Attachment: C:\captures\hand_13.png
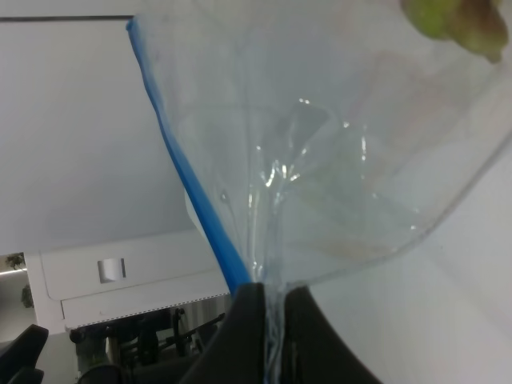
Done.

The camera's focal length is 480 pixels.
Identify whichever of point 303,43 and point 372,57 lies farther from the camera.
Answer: Point 303,43.
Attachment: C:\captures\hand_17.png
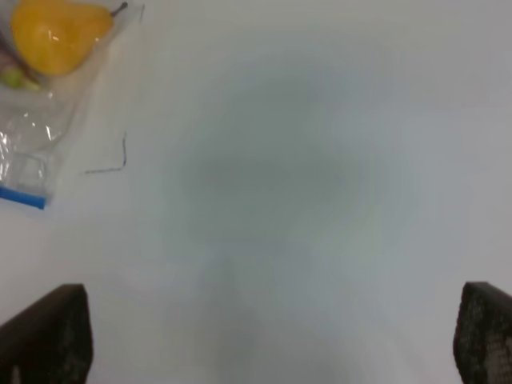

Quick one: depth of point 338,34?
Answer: 48.3 cm.
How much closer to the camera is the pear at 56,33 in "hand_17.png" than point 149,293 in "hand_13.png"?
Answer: 110.4 cm.
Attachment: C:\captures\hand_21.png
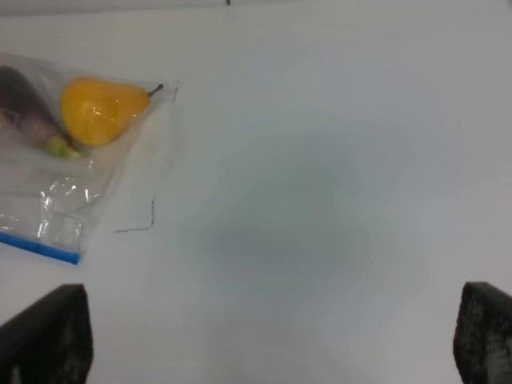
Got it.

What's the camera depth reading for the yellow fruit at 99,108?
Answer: 50.0 cm.
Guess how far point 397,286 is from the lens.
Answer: 39.6 cm.
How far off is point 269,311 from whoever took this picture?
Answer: 39.5 cm.
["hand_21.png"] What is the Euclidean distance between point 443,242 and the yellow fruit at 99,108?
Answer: 35.7 cm.
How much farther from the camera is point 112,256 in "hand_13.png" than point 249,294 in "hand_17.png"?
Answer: 115.4 cm.
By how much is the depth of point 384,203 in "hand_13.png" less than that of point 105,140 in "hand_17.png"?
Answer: 15.6 cm.
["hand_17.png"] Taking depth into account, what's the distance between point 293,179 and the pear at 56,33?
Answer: 25.4 cm.
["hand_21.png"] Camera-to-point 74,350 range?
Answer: 11.0 cm.
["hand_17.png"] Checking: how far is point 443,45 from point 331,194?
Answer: 19.5 cm.
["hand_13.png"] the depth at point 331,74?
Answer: 32.3 cm.
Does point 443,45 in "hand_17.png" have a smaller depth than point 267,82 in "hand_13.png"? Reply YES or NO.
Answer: NO.
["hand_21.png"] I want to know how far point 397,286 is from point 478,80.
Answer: 28.1 cm.
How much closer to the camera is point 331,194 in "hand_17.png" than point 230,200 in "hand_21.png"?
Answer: 7.5 cm.
